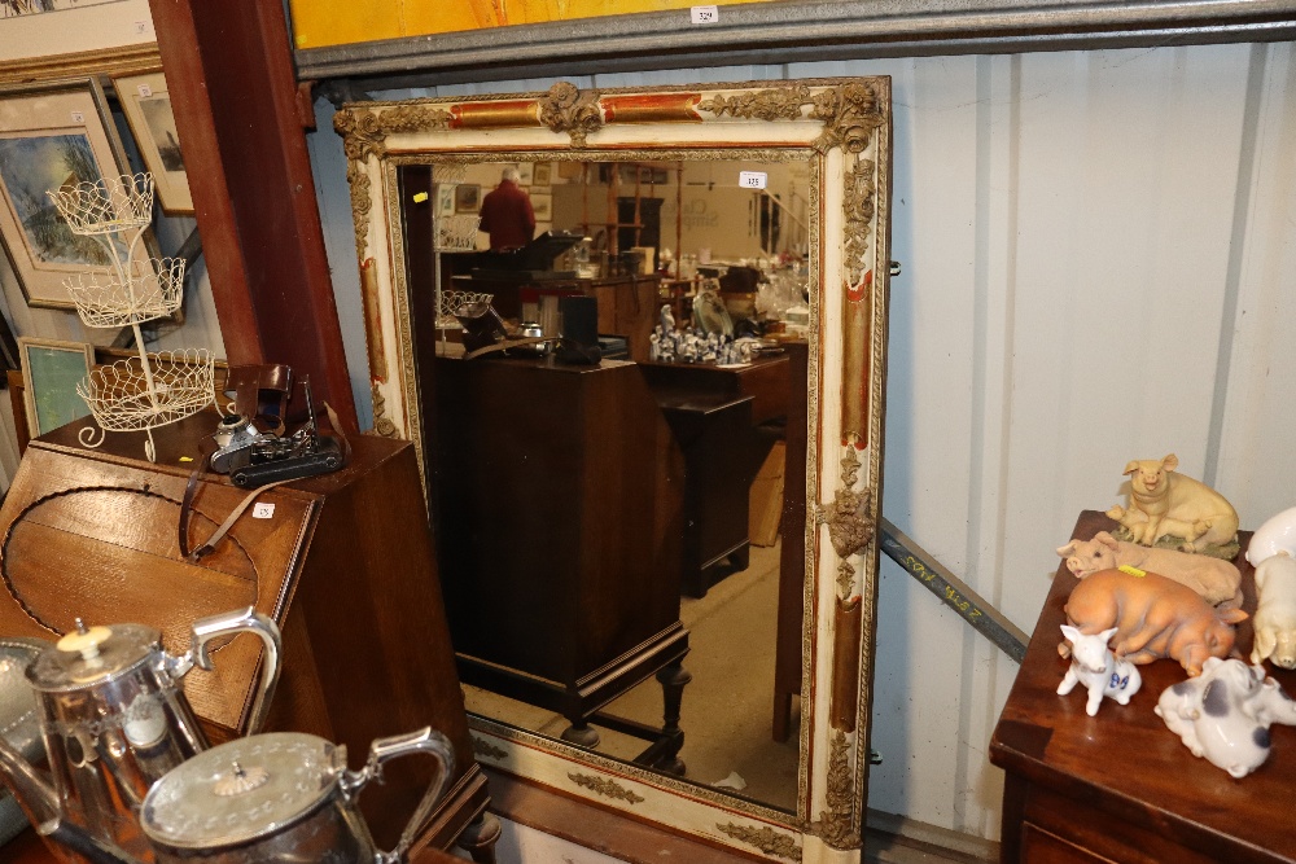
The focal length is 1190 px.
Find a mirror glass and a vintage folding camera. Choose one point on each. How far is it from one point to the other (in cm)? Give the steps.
Mirror glass: pixel (710, 428), depth ≈ 173.1 cm
Vintage folding camera: pixel (283, 454), depth ≈ 163.1 cm
Offset in the image plane ≈ 59.2 cm
Depth offset = 173.1 - 163.1 = 10.0 cm
Straight-line distance = √(offset in the image plane² + depth offset²) = √(59.2² + 10.0²) = 60.0 cm
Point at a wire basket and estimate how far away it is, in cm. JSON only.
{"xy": [147, 402], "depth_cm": 209.3}
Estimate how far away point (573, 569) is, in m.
1.877
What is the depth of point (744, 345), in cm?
164.6
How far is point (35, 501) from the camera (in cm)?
175.5
